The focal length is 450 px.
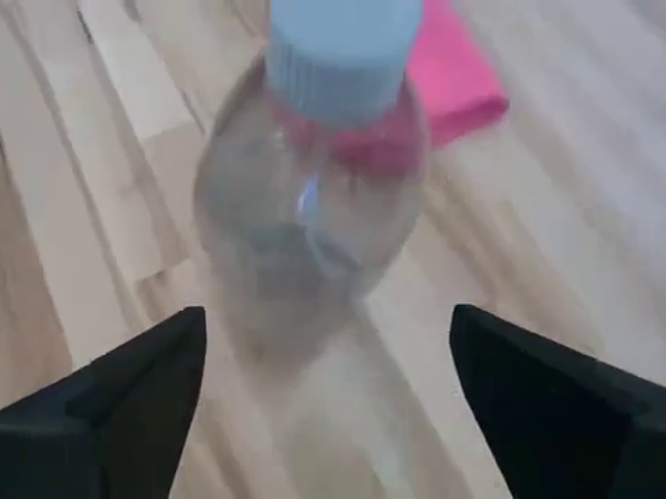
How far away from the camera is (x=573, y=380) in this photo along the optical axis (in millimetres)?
72

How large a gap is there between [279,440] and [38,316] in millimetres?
164

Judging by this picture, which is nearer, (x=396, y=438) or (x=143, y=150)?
(x=396, y=438)

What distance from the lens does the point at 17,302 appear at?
0.856 feet

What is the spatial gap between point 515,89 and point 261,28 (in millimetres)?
214

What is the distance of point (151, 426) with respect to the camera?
0.234ft

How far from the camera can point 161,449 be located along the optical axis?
0.250 ft

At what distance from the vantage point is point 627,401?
0.218 ft

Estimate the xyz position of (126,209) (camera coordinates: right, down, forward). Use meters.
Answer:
(-0.140, -0.027, 0.294)

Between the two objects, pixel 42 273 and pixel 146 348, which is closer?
pixel 146 348

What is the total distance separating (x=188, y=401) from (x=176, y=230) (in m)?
0.22

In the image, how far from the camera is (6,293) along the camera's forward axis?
26.2cm

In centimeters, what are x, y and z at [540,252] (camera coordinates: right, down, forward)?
(14.1, 0.2, 32.2)

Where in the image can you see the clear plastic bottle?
[315, 194]

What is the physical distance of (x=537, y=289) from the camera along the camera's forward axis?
31.1 centimetres

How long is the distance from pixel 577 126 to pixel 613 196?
0.06m

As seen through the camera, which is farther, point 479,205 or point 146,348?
point 479,205

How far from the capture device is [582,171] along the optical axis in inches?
13.95
